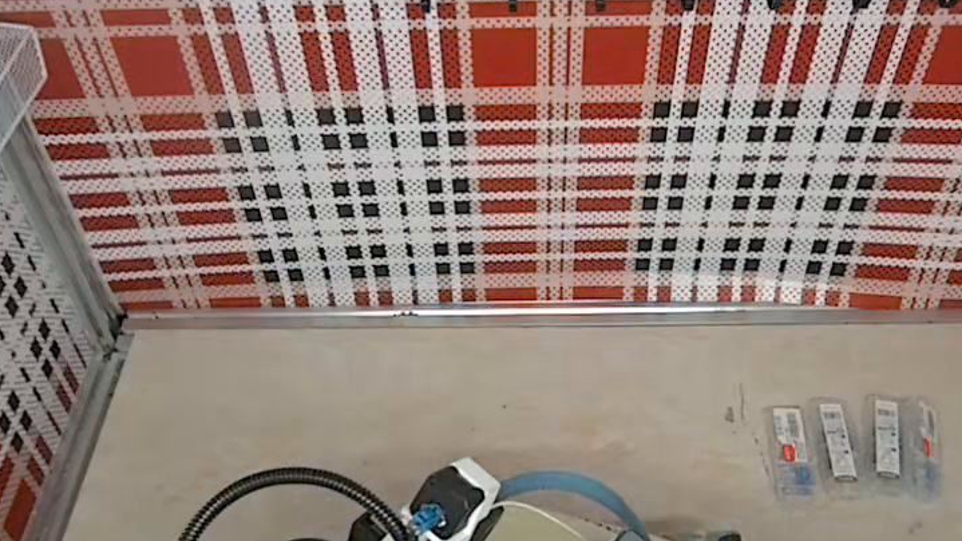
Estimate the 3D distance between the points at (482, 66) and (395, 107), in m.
0.11
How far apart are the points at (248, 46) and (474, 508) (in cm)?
64.4
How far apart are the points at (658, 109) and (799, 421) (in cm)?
38.1
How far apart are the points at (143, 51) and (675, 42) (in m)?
0.54
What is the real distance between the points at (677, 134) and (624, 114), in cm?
6.7
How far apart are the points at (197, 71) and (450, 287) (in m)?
0.40
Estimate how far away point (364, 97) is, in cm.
105.0
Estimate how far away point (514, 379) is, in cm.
118.0
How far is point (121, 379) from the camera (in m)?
1.18
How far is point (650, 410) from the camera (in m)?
1.14
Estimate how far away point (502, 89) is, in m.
1.05
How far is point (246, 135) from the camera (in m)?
1.08
